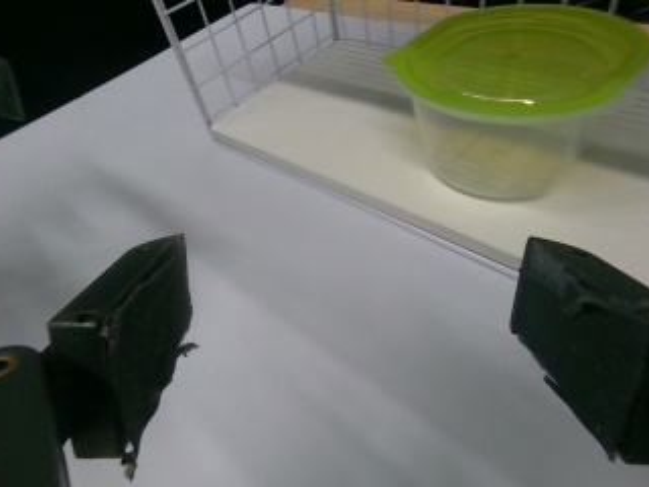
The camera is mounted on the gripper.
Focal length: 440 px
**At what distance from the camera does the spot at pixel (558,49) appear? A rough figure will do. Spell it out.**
twenty-one centimetres

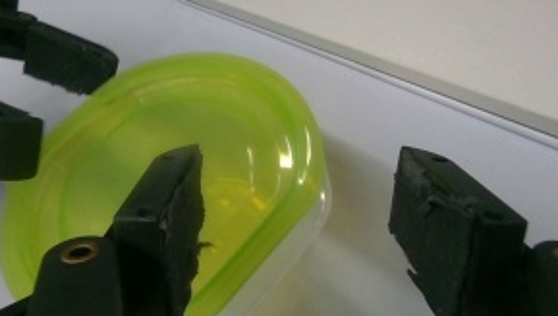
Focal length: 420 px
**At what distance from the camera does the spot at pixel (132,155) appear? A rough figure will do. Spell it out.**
sixteen centimetres

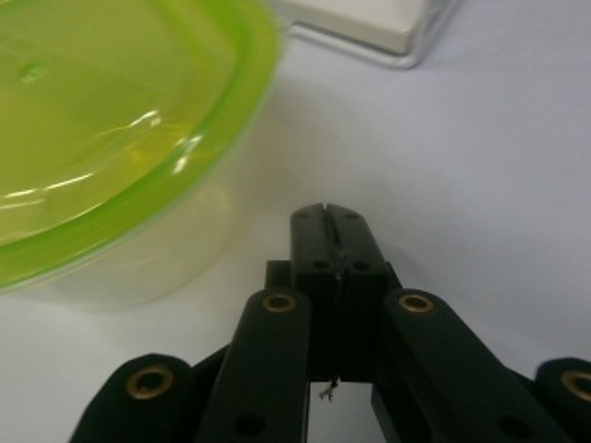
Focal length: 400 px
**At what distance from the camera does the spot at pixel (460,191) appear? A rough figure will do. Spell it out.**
thirteen centimetres

